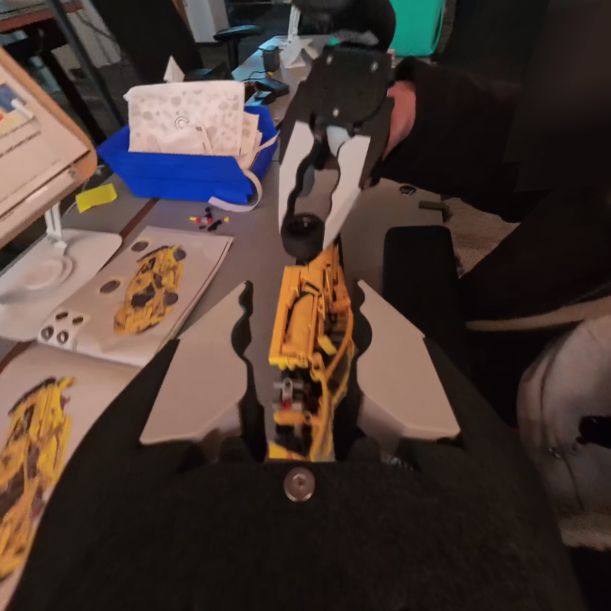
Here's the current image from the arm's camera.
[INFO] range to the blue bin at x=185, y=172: 19.0 inches
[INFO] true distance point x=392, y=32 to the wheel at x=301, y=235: 6.9 inches
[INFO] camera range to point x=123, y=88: 117.7 inches
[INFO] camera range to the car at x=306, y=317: 9.0 inches
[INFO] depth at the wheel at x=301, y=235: 9.8 inches
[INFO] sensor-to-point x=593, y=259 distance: 9.4 inches
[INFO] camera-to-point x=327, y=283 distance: 9.8 inches
